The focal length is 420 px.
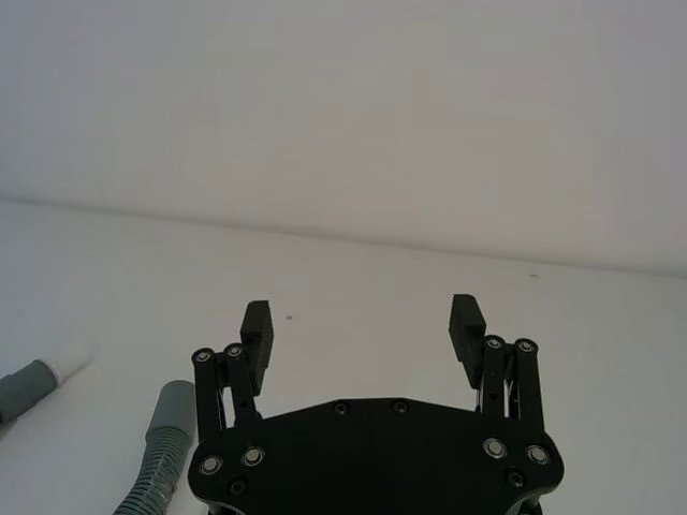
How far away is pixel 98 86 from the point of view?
0.480 m

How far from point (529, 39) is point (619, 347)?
290 mm

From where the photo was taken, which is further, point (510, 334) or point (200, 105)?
point (200, 105)

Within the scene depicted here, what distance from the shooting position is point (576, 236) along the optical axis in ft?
1.550

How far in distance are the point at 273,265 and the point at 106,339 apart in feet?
0.552

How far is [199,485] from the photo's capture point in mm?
101

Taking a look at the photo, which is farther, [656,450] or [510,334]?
[510,334]

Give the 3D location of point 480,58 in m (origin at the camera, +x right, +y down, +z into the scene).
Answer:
(0.127, -0.188, 0.396)

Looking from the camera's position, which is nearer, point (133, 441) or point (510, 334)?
point (133, 441)

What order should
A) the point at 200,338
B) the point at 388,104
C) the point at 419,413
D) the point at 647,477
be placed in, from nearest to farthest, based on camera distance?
the point at 419,413 < the point at 647,477 < the point at 200,338 < the point at 388,104

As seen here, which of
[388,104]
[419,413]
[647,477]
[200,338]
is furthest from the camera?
[388,104]

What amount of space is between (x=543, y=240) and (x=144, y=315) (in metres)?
0.427

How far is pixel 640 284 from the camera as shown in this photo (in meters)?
0.455

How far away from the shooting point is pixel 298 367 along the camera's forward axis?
0.330m

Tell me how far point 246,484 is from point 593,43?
448mm

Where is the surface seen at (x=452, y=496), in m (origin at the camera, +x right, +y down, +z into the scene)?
(0.024, 0.054, 0.093)

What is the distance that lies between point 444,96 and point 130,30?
1.099 ft

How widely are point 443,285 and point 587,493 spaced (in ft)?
0.702

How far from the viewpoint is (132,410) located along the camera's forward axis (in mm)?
293

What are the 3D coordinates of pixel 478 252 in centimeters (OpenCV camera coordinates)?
(15.8, -0.5, 50.2)

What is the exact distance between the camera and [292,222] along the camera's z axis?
524 mm

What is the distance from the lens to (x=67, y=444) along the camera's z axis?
0.887ft

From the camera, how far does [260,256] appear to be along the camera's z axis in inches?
18.15
